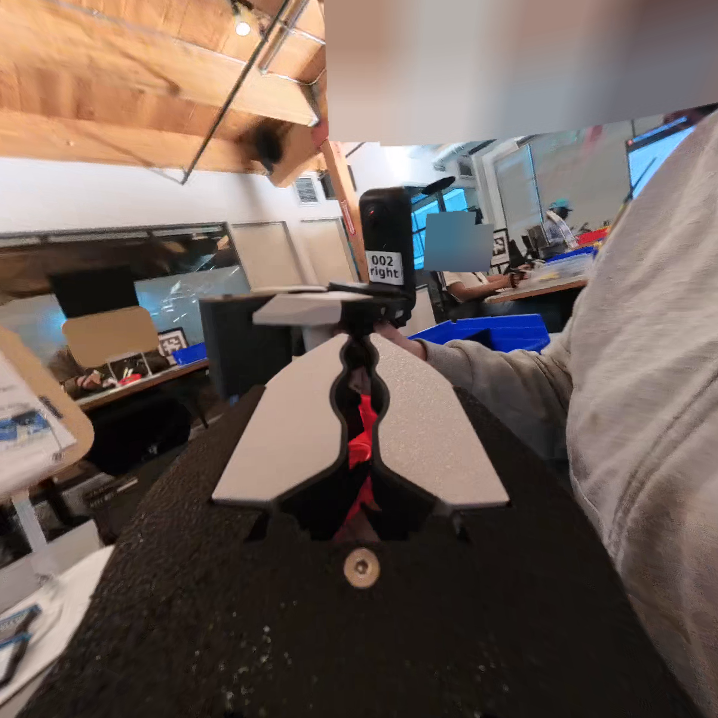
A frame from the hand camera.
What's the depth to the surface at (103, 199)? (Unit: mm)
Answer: 3205 mm
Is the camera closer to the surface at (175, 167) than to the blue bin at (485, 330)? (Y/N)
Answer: N
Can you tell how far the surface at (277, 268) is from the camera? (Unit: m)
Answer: 4.684 m
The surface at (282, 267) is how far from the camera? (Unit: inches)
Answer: 187.0 in
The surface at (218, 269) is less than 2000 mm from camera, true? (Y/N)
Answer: N
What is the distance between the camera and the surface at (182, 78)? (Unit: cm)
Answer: 259.5 cm
